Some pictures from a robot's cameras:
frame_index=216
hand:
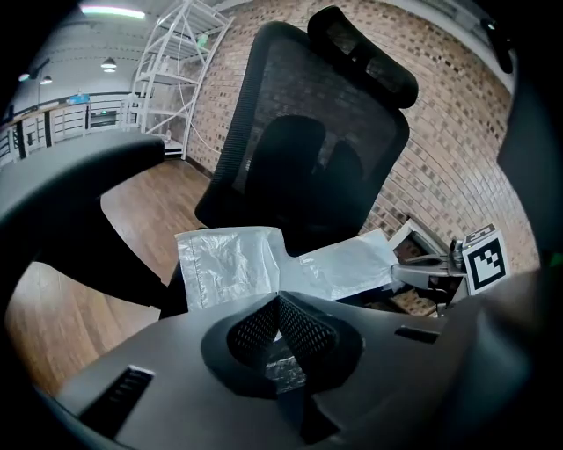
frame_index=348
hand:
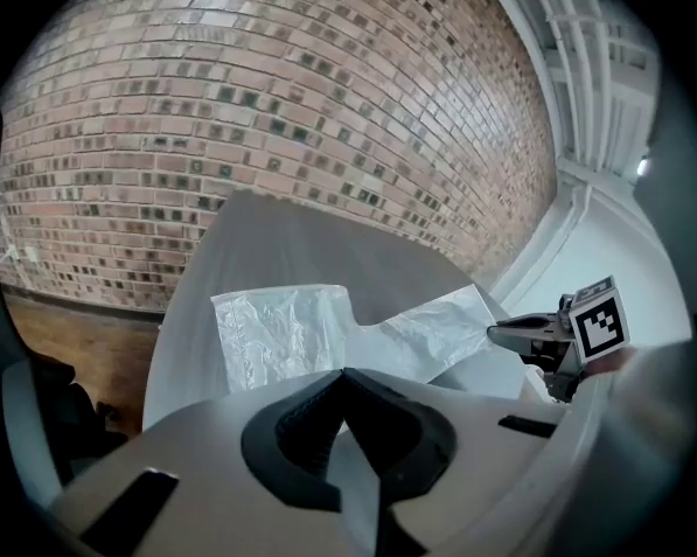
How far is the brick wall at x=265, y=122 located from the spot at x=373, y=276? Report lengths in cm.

~55.3 centimeters

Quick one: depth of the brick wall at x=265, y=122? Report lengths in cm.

~39.0 centimeters

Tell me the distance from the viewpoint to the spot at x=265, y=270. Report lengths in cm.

~25.0 centimeters

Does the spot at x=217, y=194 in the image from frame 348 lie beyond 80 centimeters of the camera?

no

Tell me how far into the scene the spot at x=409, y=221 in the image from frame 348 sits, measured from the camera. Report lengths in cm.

~84.8 centimeters

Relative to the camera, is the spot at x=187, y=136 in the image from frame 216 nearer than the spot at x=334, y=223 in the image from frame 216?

no

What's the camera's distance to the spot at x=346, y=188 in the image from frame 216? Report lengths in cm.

~32.7 centimeters

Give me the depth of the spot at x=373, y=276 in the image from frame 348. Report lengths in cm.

~38.5 centimeters

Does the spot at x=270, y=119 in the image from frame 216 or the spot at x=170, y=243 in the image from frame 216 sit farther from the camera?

the spot at x=170, y=243 in the image from frame 216

